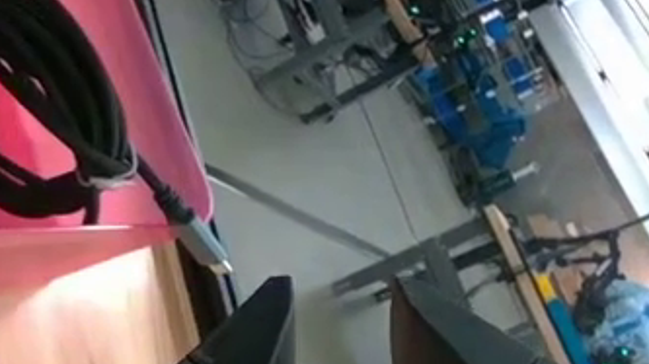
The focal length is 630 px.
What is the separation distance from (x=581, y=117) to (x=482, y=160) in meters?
0.645

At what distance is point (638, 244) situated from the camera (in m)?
3.774

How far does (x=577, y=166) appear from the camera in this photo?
3.980m

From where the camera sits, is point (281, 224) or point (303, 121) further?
point (303, 121)

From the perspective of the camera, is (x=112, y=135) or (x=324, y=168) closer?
(x=112, y=135)

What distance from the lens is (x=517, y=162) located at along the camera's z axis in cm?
410.2

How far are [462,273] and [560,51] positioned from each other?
204.5 cm

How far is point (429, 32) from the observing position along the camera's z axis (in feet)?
10.713

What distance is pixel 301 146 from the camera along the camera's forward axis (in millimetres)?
3447

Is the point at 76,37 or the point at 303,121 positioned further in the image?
the point at 303,121

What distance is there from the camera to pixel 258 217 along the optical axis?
2.543m

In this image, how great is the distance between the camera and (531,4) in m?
4.228

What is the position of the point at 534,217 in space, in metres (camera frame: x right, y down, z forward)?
(1.289, 0.219, 3.975)

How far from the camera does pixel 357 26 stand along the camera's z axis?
3221mm

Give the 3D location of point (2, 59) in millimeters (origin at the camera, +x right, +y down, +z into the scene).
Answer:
(-89, -34, 174)

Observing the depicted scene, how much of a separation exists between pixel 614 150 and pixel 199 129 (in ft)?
8.791

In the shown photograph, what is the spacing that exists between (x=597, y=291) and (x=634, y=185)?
1.004 metres

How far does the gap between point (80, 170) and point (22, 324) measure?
8.2 centimetres

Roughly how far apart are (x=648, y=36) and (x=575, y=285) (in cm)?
169.4

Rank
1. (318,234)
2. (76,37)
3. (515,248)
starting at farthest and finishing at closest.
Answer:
1. (318,234)
2. (515,248)
3. (76,37)

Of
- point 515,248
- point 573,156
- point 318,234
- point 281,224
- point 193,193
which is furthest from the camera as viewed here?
point 573,156

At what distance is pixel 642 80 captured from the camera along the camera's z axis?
12.943 ft

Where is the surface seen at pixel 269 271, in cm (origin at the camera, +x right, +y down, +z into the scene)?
(-21.0, 34.2, 241.6)
